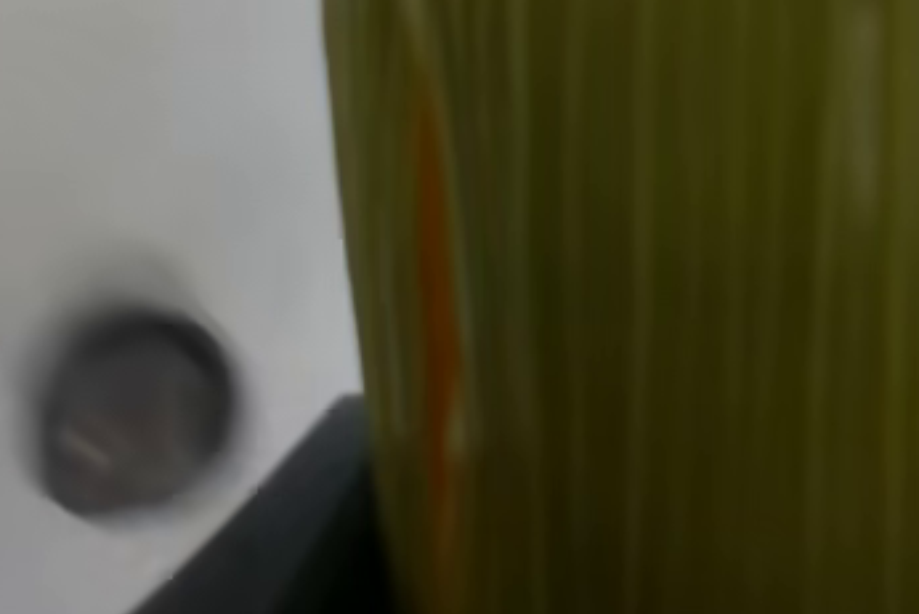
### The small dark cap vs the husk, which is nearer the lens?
husk

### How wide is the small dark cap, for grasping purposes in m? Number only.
0.033

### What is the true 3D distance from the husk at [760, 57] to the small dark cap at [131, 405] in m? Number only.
0.217

